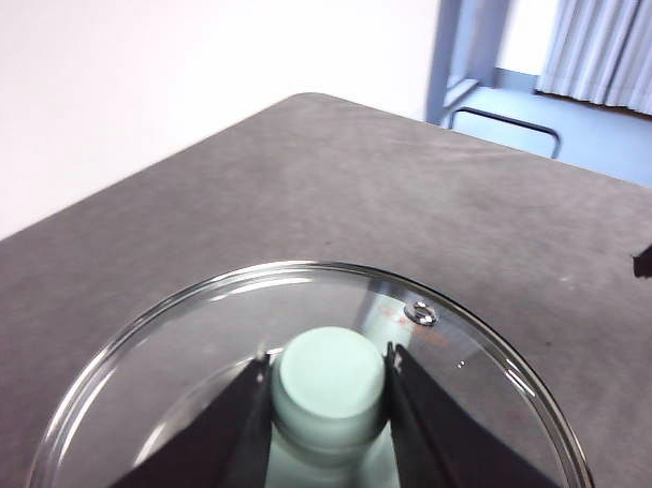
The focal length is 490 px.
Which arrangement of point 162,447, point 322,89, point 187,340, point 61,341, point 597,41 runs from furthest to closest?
point 597,41, point 322,89, point 61,341, point 187,340, point 162,447

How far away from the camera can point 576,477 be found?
0.459ft

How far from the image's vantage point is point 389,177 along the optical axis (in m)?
0.668

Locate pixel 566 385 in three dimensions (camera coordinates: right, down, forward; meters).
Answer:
(0.203, 0.120, 0.411)

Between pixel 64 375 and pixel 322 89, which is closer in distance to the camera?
pixel 64 375

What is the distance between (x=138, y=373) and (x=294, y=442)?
0.238 ft

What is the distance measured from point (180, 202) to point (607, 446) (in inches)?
19.64

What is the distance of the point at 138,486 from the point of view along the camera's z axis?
70mm

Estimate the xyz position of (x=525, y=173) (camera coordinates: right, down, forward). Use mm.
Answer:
(282, -100, 690)

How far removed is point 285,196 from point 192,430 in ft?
1.791

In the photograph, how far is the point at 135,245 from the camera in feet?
1.749

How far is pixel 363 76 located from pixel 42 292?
0.810m

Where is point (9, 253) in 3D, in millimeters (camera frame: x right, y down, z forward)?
(-331, 10, 515)

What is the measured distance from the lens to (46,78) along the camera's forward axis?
517mm

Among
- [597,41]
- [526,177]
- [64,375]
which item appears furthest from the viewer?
[597,41]

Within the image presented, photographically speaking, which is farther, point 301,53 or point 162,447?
point 301,53

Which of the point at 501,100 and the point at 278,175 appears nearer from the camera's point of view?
the point at 278,175

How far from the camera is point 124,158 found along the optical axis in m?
0.632

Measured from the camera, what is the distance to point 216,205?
1.966ft

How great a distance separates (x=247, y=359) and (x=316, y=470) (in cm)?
6.0

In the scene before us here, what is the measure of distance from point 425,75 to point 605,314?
3.399ft

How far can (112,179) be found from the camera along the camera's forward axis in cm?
62.9

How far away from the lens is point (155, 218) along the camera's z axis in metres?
0.572
